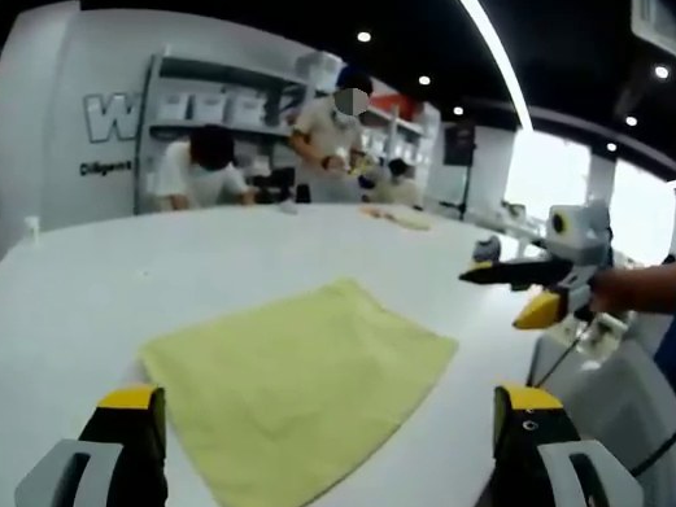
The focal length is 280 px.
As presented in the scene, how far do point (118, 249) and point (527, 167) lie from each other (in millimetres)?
5455

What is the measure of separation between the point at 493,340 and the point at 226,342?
17.04 inches

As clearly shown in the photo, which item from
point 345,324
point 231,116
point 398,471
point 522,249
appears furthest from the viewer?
point 231,116

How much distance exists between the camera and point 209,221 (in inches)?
35.82

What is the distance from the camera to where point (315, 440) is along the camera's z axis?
0.21 meters

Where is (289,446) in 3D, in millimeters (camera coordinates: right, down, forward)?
(-41, 167, 195)

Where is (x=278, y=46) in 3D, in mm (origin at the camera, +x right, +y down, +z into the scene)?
(-660, -2412, 2467)

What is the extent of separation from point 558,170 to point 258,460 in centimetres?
540.4

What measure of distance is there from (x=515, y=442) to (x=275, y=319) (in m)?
0.37

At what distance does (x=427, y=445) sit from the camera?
21.0 cm

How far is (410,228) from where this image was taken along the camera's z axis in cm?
127.8

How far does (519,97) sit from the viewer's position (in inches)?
111.54

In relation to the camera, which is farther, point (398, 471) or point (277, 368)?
point (277, 368)

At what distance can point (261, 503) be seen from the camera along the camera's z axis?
13.5 centimetres

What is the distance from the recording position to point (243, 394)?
242mm

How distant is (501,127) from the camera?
13.968 feet

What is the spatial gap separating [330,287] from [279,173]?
244.8 centimetres

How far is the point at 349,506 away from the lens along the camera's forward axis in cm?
14.5

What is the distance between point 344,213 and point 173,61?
184.0 cm

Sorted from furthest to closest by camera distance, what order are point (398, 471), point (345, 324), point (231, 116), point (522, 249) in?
point (231, 116) > point (522, 249) > point (345, 324) > point (398, 471)

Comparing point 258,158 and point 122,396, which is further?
point 258,158

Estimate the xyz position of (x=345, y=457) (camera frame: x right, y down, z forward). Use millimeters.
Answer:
(8, 176, 192)
